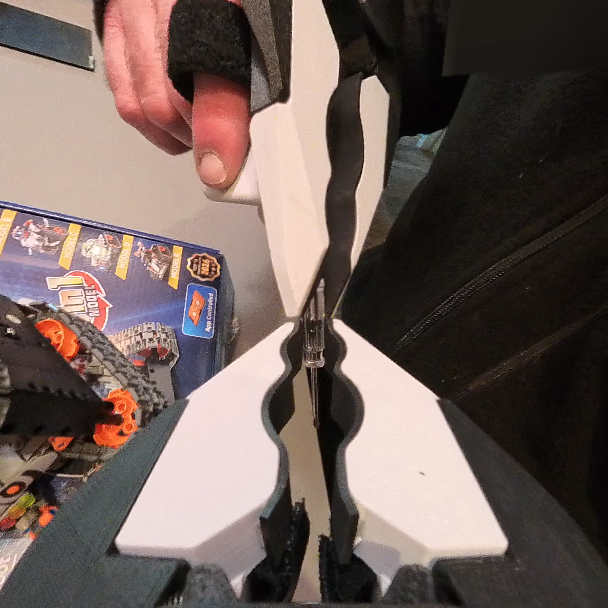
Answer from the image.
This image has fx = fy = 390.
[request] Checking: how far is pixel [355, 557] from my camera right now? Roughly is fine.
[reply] 11 in
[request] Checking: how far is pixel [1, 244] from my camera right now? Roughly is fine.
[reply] 13 in
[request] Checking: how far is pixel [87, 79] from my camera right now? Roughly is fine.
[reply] 21 in
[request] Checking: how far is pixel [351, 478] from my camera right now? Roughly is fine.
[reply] 3 in
